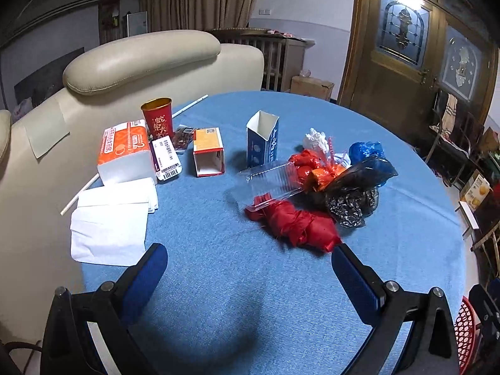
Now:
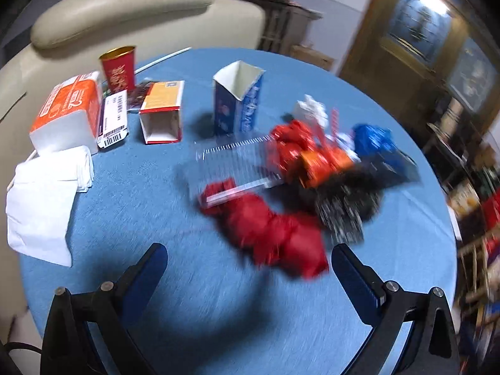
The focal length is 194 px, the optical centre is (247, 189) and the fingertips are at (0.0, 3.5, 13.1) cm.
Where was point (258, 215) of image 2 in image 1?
[289, 212]
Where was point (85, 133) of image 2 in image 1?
[148, 168]
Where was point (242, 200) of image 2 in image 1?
[277, 204]
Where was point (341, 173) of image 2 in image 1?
[339, 180]
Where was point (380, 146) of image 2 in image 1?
[369, 156]
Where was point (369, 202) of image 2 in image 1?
[365, 197]
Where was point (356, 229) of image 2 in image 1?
[358, 217]
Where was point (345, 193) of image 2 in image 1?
[345, 192]
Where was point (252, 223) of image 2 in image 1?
[286, 218]
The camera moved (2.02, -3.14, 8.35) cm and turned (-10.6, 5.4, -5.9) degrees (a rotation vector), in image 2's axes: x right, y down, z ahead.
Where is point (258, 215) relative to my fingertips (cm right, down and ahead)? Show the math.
Same point in image 1: (289, 212)
Lens distortion: small
Corrected for the turn = (289, 212) rotated by (10.6, -5.4, 5.9) degrees = (269, 179)
Shift in y = 179 − 215 = -36 px
Pixels from centre = 179 − 189 = -10 px
Depth = (focal length × move down − pixels from centre × move ahead) / shift = (194 × (-3.14) − (-10) × 8.35) / (-36) = (-609.16 − (-83.5)) / (-36) = -525.66 / (-36) = 14.6 cm
Right of the camera = (x − centre x) × depth / focal length = (258 − 247) × 14.6 / 194 = 0.8 cm
Down from the camera = (y − centre y) × depth / focal length = (215 − 189) × 14.6 / 194 = 2.0 cm
From the fingertips = (right, down, depth) − fingertips = (0.8, 2.0, 14.6) − (0.0, 3.5, 13.1) = (0.8, -1.5, 1.5) cm
Between the fingers? no
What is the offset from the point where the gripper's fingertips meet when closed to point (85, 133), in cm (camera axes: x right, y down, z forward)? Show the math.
Same point in image 1: (148, 168)
Lens distortion: too large to triangulate
Depth ≈ 16.0 cm
Right of the camera ≈ -19.0 cm
Down from the camera ≈ -6.6 cm
From the fingertips = (right, down, depth) − fingertips = (-19.0, -6.6, 16.0) − (0.0, 3.5, 13.1) = (-19.0, -10.1, 2.9) cm
Between the fingers? no
